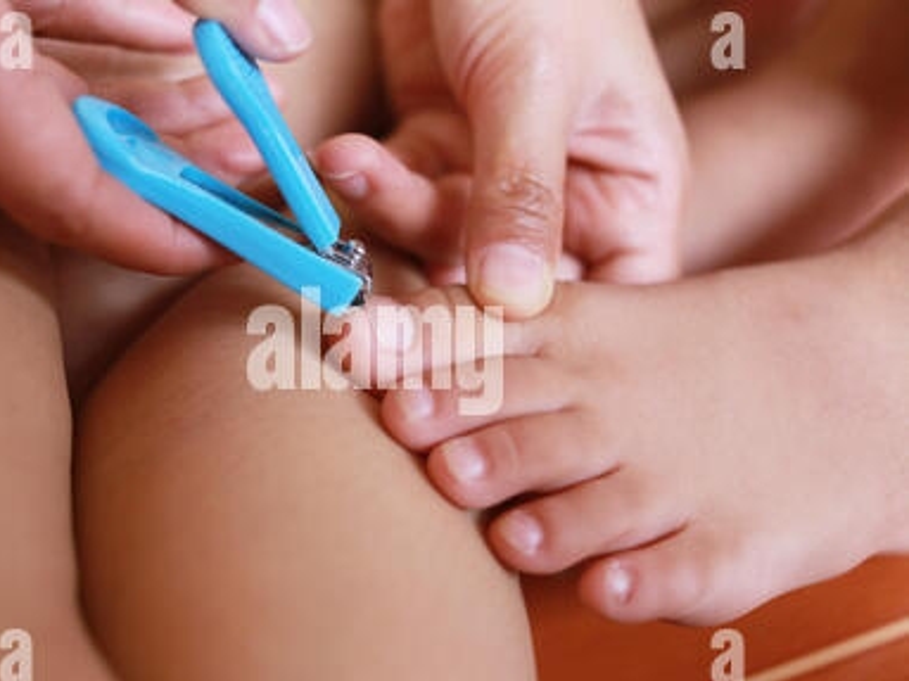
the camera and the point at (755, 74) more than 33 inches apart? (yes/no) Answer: no
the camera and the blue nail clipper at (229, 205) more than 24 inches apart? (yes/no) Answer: no
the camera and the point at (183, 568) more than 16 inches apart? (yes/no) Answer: no
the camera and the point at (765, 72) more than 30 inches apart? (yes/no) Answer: no
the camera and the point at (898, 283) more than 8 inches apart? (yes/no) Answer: yes
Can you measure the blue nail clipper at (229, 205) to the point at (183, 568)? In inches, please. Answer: 2.6
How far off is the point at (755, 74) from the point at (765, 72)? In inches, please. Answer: 0.1
